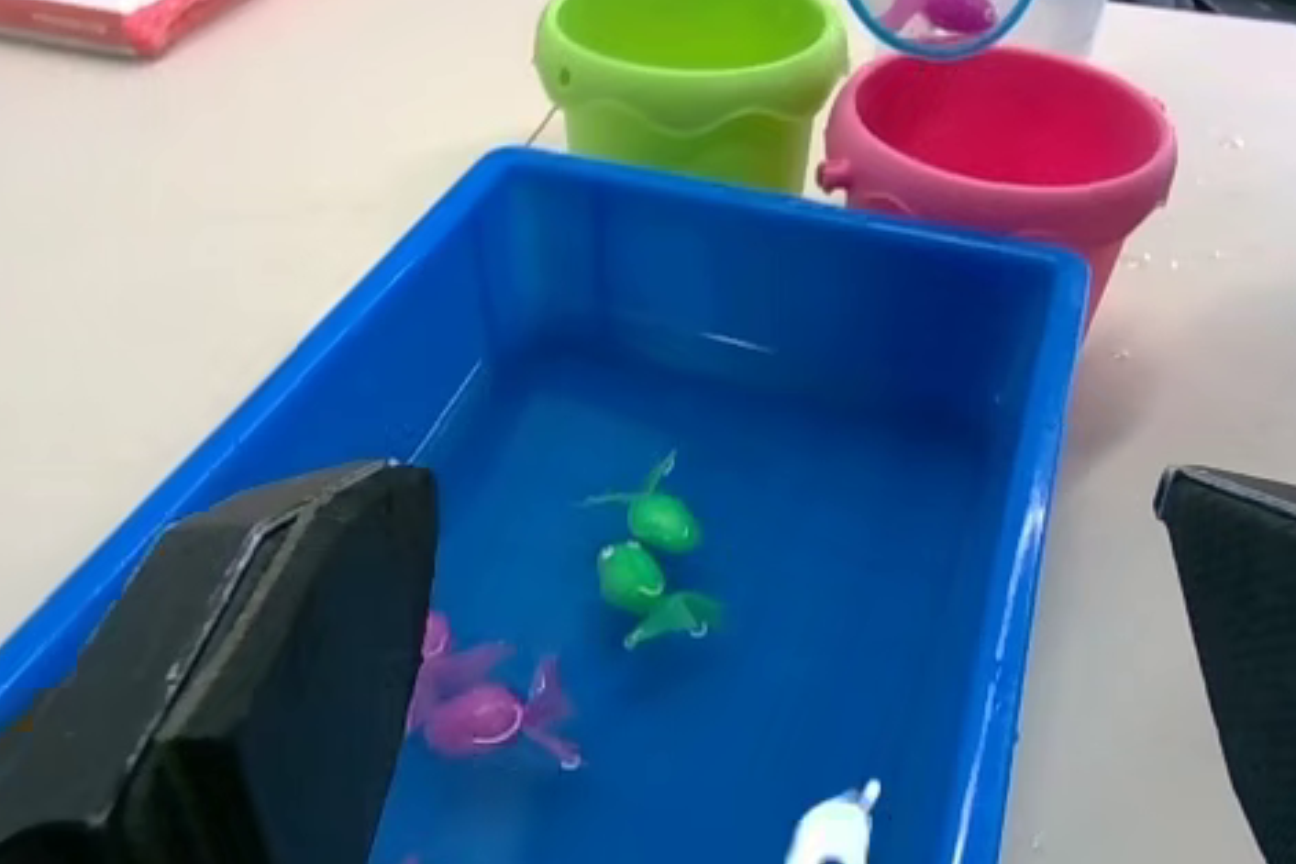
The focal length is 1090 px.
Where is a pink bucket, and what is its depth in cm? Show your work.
Pixel: (1008, 141)
Opposite edges: (848, 83), (1149, 211)
Apparent span = sqrt((1149 - 848)^2 + (211 - 83)^2) = 327 px
Real span: about 10.7 cm
Distance = focal length * real span / apparent span = 1090 * 10.7 / 327 = 35.7 cm
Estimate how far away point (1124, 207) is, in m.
0.33
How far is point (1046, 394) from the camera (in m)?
0.28
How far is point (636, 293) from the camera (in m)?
0.36
